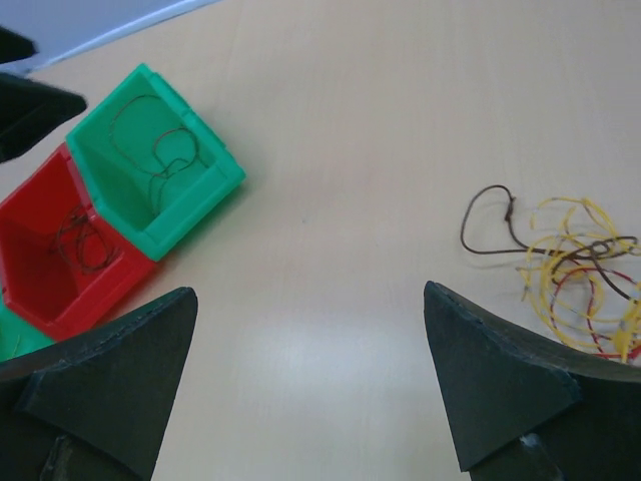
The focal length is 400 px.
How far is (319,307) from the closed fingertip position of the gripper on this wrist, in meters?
0.17

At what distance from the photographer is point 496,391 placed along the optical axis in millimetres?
87

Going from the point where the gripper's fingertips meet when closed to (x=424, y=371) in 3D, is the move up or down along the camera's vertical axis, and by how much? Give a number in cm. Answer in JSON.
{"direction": "down", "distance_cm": 6.7}

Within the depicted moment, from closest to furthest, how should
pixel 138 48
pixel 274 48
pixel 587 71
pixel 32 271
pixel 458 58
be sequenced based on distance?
1. pixel 587 71
2. pixel 458 58
3. pixel 32 271
4. pixel 274 48
5. pixel 138 48

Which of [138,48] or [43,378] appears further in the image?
[138,48]

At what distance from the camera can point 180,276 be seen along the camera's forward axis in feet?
1.26

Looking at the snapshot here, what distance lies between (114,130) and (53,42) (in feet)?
1.51

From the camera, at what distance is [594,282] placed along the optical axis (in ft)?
0.80

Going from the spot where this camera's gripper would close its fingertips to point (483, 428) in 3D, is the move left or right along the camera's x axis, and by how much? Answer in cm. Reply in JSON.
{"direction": "right", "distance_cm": 4.4}

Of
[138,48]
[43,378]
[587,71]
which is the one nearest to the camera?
[43,378]

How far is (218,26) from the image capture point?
53.6 centimetres

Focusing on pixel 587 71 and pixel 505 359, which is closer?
pixel 505 359

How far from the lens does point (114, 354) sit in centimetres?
9.1

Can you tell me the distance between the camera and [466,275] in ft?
0.91

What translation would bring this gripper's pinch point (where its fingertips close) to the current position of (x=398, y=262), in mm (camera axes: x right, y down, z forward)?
(63, -5, 154)

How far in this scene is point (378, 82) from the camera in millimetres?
381

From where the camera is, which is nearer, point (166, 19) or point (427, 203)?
point (427, 203)

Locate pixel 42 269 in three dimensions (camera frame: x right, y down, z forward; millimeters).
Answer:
(-303, 28, 424)

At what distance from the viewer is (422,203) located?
31.3cm

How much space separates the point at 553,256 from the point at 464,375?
193mm

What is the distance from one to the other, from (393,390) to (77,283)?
37.2cm

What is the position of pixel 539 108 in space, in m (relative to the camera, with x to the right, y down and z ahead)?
(0.168, -0.105, 0.304)

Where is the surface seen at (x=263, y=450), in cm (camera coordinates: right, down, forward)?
(-4.3, 15.1, 28.7)

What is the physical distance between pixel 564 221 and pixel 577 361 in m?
0.23

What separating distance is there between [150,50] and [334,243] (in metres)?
0.47

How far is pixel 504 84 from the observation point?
1.067ft

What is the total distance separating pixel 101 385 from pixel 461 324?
0.295 ft
